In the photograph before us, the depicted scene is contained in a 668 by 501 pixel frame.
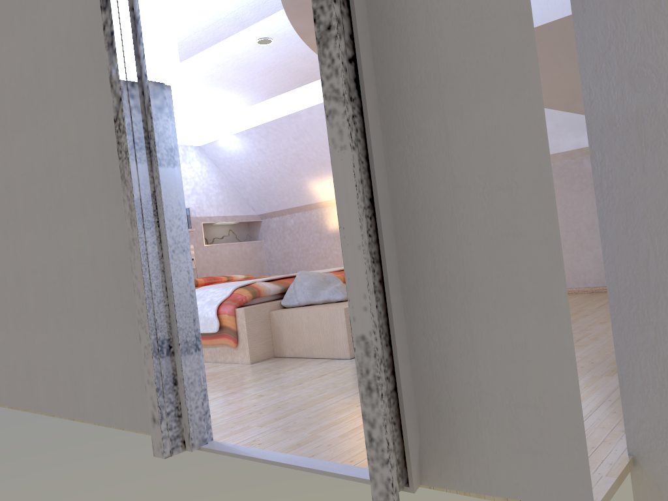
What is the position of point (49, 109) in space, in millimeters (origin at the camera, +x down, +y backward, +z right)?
(-663, -2715, -1336)

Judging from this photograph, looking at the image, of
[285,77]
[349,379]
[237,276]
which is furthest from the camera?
[237,276]

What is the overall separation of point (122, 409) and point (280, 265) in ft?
17.7

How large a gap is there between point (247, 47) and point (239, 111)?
1897 millimetres

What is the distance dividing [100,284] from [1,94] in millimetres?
1322

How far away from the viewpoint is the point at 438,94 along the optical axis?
1413mm

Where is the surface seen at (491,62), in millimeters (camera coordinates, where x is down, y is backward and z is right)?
(-428, -1321, 360)

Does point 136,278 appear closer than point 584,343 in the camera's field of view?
Yes

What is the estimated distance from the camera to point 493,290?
136 centimetres

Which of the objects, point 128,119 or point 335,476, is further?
point 128,119

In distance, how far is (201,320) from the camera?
3.83 metres

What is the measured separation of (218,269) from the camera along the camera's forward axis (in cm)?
735

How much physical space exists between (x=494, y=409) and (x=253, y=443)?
971 millimetres

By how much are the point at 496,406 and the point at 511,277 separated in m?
0.31

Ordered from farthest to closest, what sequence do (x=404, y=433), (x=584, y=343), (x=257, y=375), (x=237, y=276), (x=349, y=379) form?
(x=237, y=276), (x=257, y=375), (x=584, y=343), (x=349, y=379), (x=404, y=433)

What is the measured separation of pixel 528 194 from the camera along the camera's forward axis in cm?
129

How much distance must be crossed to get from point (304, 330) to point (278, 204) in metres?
4.13

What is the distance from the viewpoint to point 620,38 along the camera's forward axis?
147 centimetres

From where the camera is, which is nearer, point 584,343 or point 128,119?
point 128,119

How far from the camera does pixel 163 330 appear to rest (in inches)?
79.7

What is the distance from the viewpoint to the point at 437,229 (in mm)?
1441

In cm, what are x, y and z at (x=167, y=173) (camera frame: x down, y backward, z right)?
(-28, -206, -59)

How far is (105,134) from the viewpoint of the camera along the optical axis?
241 centimetres
